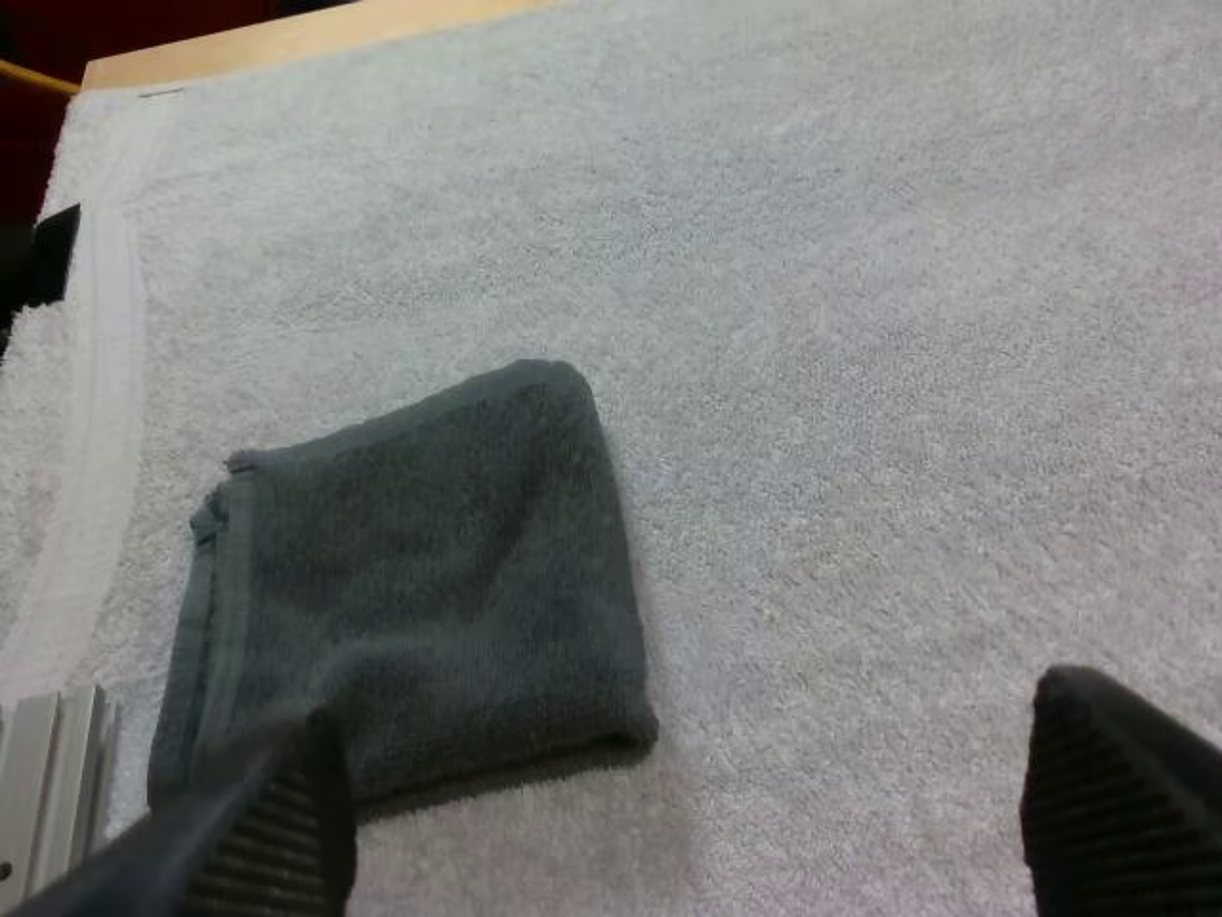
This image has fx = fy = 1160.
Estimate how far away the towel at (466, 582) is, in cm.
37.1
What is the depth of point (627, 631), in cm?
35.6
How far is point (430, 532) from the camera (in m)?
0.39
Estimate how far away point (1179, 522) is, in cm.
37.6
